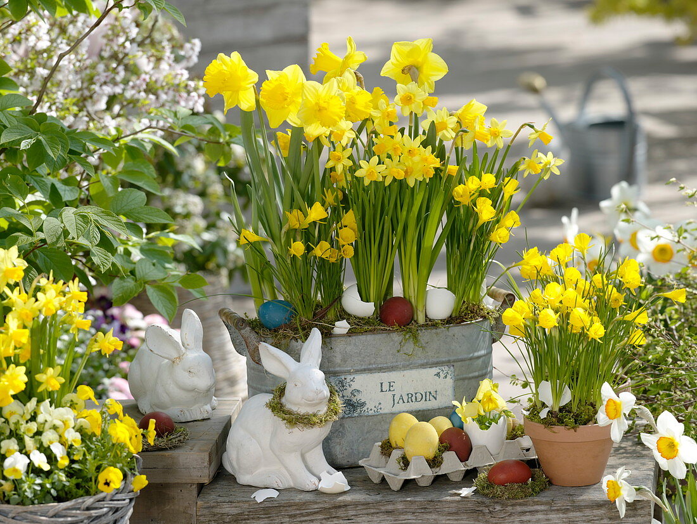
Estimate the true distance between the white ceramic rabbit figurine at column 271, row 434 and the cardboard egg carton at column 447, row 466.
a: 0.45 m b: 1.50 m c: 0.25 m d: 0.83 m
c

The length of the cardboard egg carton is what?
a: 0.12 m b: 0.06 m c: 0.24 m d: 0.03 m
c

Along whichever side is longest, how long is the terracotta flower pot?
a: 0.12 m b: 0.25 m
a

How long is the white ceramic rabbit figurine at column 271, row 434 in actual size?
a: 0.23 m b: 0.10 m c: 0.50 m d: 1.09 m
a

Could you estimate how far the cardboard egg carton is from the camera?
a: 0.87 m b: 1.74 m
b

how far is the galvanized metal tub at column 383, row 377 from the terracotta flower pot at column 571, row 452 in real life
a: 0.82 m b: 0.49 m c: 0.29 m d: 1.39 m
c

